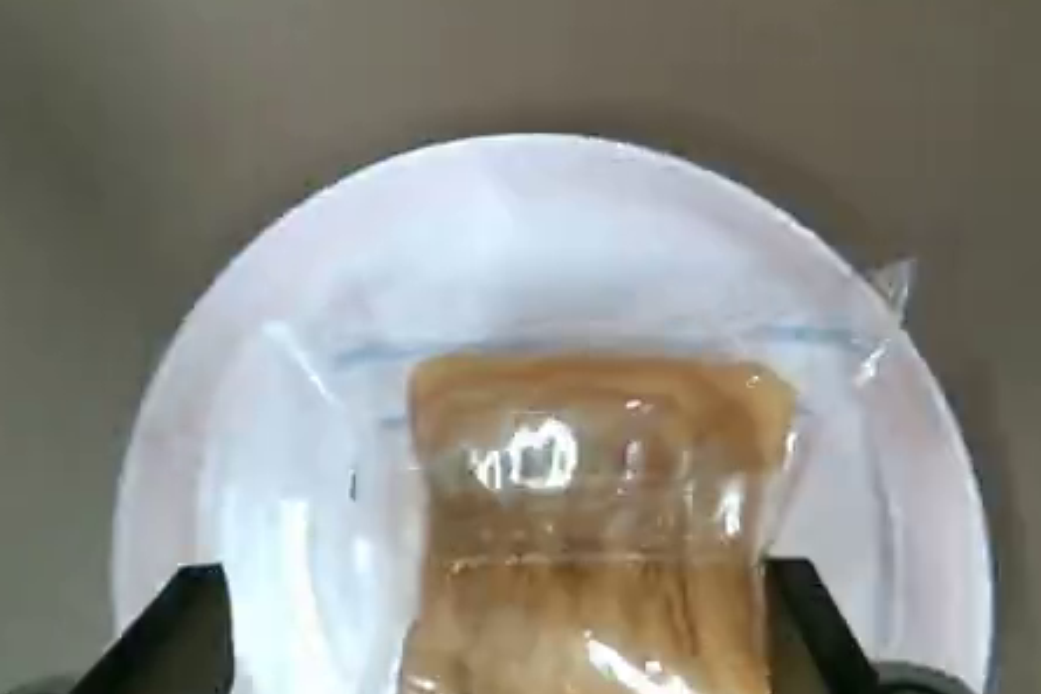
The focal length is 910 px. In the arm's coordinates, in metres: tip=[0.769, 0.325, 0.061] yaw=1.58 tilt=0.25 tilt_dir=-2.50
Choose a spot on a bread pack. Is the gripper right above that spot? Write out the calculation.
Bread pack: pixel (588, 561)
Going straight down, the gripper lands at: (525, 540)
Error right in the picture ≈ 0.012 m
Error up in the picture ≈ -0.004 m
Picture right, in the arm's axes = (cos(yaw), sin(yaw)) = (cos(1.58), sin(1.58)) = (-0.009, 1.000)
Picture up, in the arm's axes = (-sin(yaw), cos(yaw)) = (-1.000, -0.009)
Move = error right × picture right + error up × picture up = 0.012 × (-0.009, 1.000) + (-0.004) × (-1.000, -0.009) = (0.004, 0.012) m
Target = tip + move = (0.769, 0.325) + (0.004, 0.012) = (0.773, 0.337) m
Distance to move = √(0.004² + 0.012²) = 0.013 m
Lined up (within 0.02 m)? 0.013 < 0.02, so yes
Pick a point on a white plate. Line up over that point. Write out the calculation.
White plate: pixel (249, 361)
Going straight down, the gripper lands at: (525, 540)
Error right in the picture ≈ -0.073 m
Error up in the picture ≈ 0.034 m
Picture right, in the arm's axes = (cos(yaw), sin(yaw)) = (cos(1.58), sin(1.58)) = (-0.009, 1.000)
Picture up, in the arm's axes = (-sin(yaw), cos(yaw)) = (-1.000, -0.009)
Move = error right × picture right + error up × picture up = -0.073 × (-0.009, 1.000) + 0.034 × (-1.000, -0.009) = (-0.033, -0.073) m
Target = tip + move = (0.769, 0.325) + (-0.033, -0.073) = (0.736, 0.252) m
Distance to move = √((-0.033)² + (-0.073)²) = 0.080 m
Lined up to begin with (within 0.02 m)? 0.080 ≥ 0.02, so no
